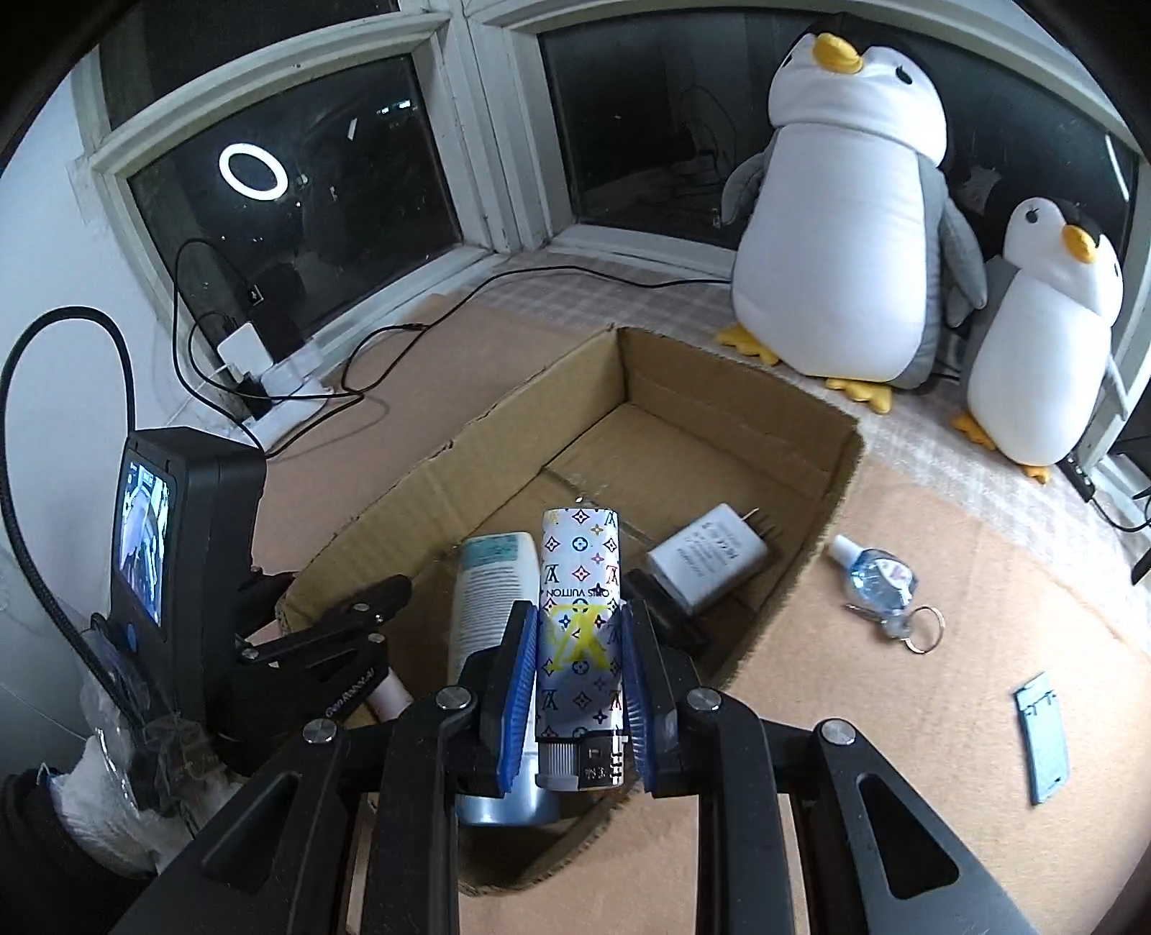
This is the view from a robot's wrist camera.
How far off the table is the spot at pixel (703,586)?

2.9 centimeters

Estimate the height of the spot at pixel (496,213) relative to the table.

6.6 centimeters

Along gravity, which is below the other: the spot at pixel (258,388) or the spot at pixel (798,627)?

The spot at pixel (798,627)

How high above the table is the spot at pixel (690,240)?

2.4 centimeters

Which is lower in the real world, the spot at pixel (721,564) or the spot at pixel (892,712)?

The spot at pixel (892,712)

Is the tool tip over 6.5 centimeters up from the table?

Yep

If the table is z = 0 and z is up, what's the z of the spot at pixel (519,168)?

12.3 centimeters

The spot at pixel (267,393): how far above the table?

4.4 centimeters

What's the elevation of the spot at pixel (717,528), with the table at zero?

3.1 centimeters

